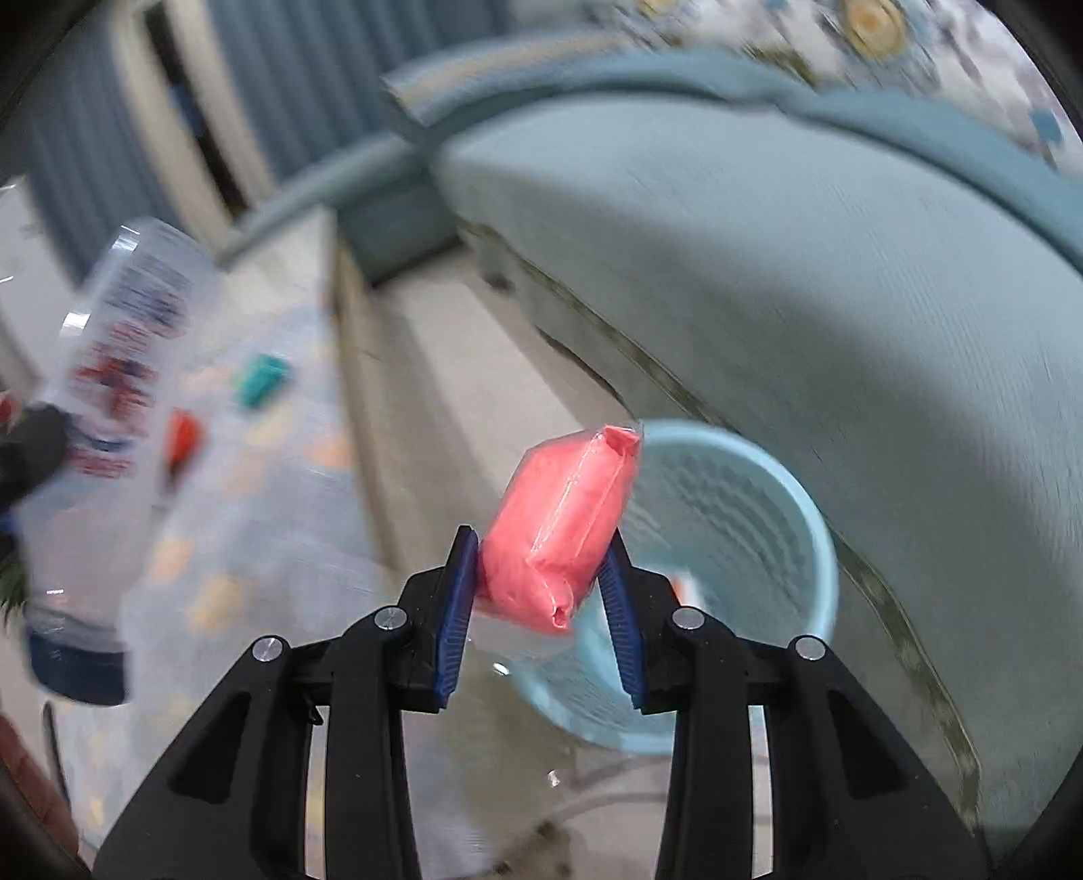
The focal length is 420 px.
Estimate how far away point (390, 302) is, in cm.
119.6
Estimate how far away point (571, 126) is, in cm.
55.4
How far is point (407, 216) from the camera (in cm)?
111.1
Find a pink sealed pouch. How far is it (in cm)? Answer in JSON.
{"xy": [566, 529], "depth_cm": 10.2}
